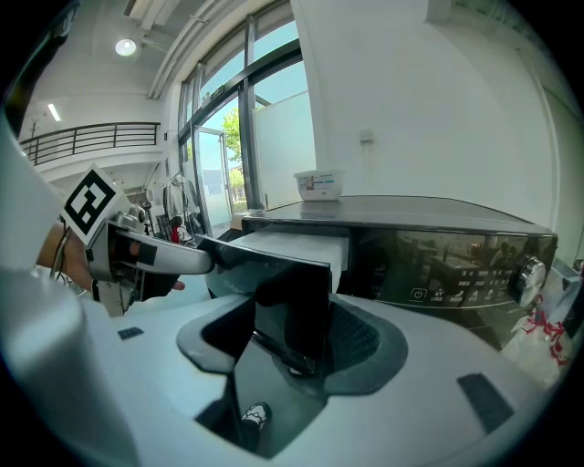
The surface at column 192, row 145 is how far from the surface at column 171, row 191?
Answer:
Best guess: 100.9 cm.
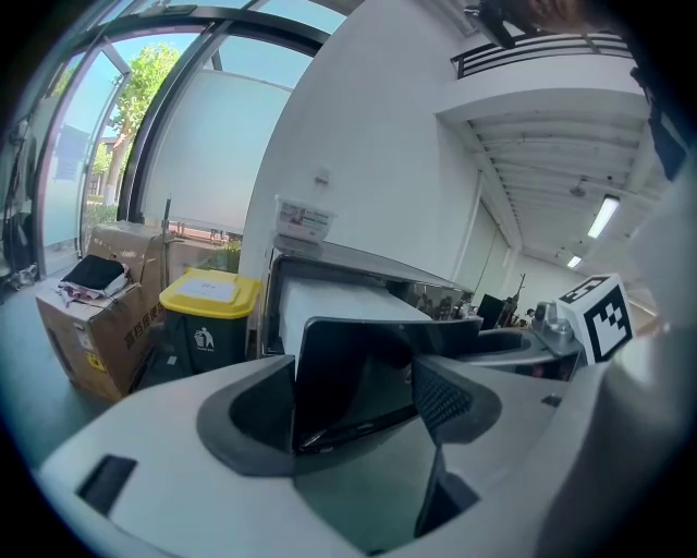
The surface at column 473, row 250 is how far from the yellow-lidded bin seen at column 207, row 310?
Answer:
Best guess: 329.2 cm.
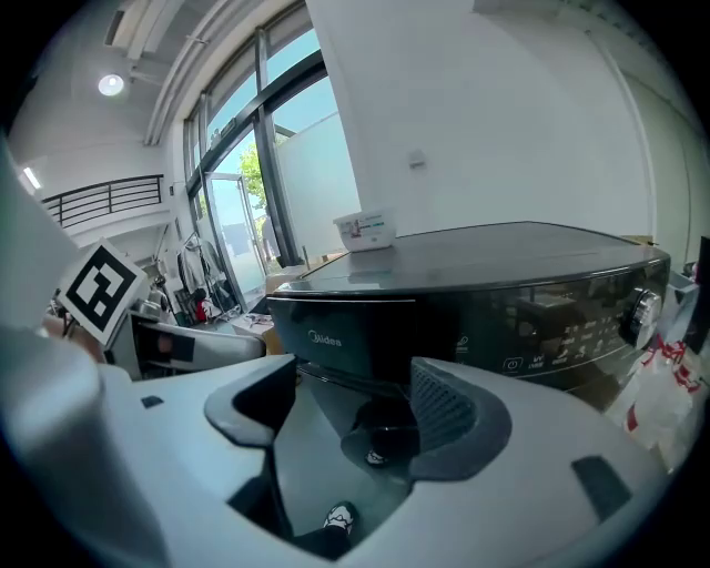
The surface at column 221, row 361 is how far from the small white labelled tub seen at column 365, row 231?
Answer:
Best guess: 36.2 cm.
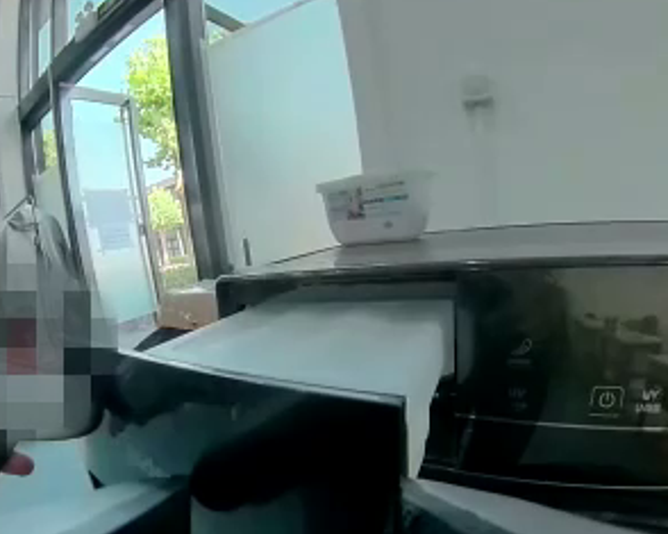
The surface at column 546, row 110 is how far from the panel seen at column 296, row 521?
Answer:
Best guess: 110.0 cm.
